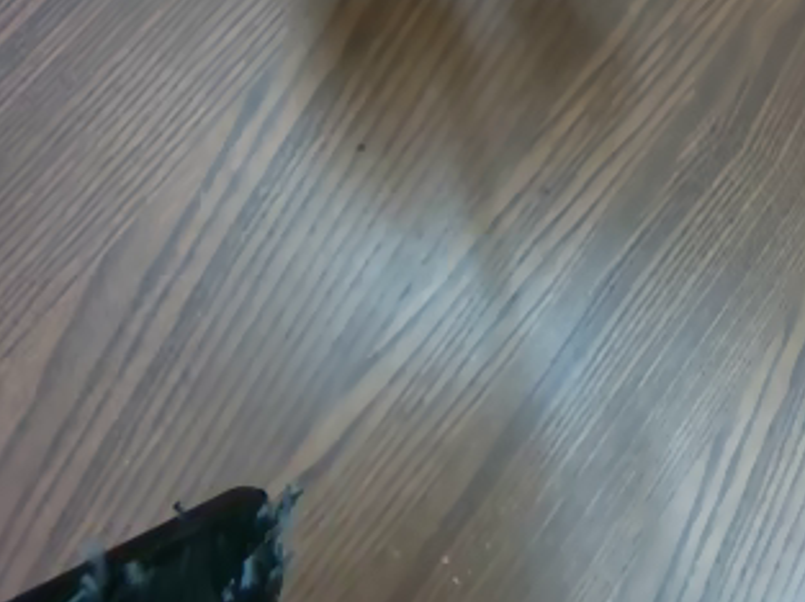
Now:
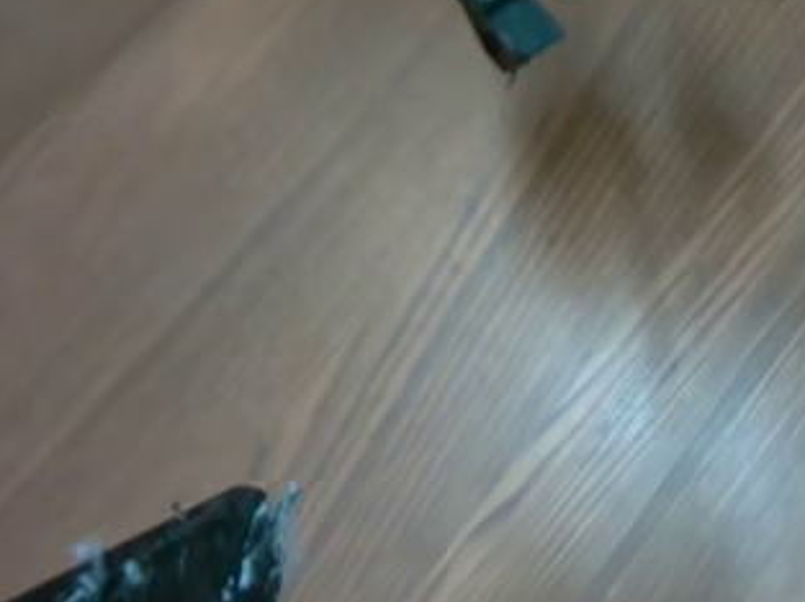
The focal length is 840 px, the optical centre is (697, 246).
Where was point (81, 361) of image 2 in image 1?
out of view
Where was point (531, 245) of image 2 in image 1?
[333, 155]
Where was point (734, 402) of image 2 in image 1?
[583, 339]
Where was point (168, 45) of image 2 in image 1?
out of view
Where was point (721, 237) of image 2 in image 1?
[567, 149]
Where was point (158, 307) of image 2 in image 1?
out of view
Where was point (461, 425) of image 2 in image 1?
[252, 376]
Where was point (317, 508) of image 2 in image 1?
[60, 486]
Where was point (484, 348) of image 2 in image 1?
[278, 281]
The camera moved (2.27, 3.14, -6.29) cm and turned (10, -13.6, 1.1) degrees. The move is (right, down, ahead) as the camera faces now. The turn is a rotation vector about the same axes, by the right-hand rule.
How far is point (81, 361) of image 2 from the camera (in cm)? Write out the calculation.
Same point in image 1: out of view, so can't triangulate
Depth by eye ≈ 47.3 cm
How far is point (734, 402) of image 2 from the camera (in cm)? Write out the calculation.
Same point in image 1: (583, 339)
Lens distortion: small
Corrected for the turn = (583, 339) rotated by (-10, 13.6, -1.1) degrees = (787, 492)
Disparity in y = 492 − 402 = 90 px
Pixels from centre = 492 − 246 = 246 px
Depth = (focal length × move down − pixels from centre × move ahead) ÷ disparity = (840 × 3.14 − 246 × (-6.29)) ÷ 90 = (2637.6 − (-1547.34)) ÷ 90 = 4184.94 ÷ 90 = 46.5 cm
